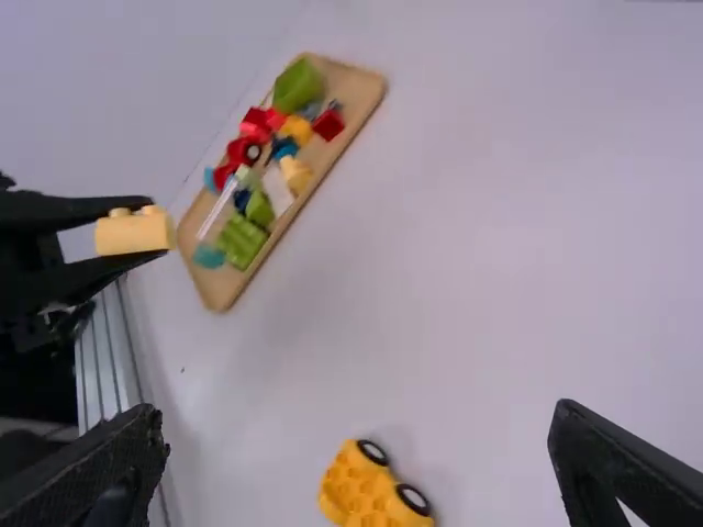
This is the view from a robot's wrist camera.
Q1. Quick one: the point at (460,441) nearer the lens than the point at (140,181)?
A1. yep

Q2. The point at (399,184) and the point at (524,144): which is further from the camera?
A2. the point at (399,184)

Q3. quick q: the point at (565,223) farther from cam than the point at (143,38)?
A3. nope

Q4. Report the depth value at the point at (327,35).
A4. 68.9 centimeters

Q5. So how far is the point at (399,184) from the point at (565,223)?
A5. 17.9 centimeters

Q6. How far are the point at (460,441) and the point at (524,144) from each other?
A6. 25.2 centimeters

